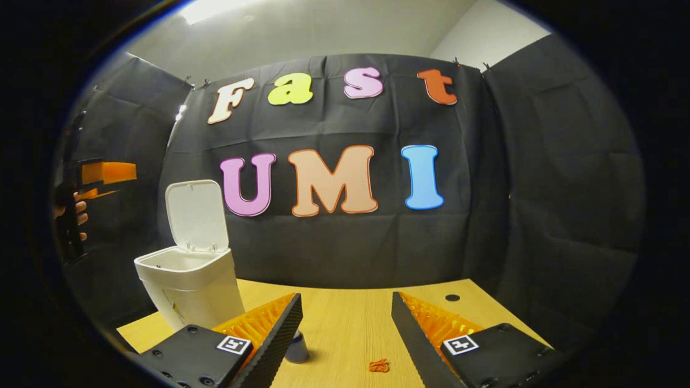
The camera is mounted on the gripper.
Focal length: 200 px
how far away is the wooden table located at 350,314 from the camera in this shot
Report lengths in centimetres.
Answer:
I'd estimate 50.5 cm.
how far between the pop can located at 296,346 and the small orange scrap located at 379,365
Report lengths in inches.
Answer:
Best guess: 7.1 in.
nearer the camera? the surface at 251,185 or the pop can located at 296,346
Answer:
The pop can located at 296,346, it seems.
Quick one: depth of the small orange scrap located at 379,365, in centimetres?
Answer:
Its depth is about 26.6 cm.
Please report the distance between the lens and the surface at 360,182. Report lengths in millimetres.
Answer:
Its depth is about 832 mm.
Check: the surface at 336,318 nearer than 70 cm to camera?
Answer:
Yes.
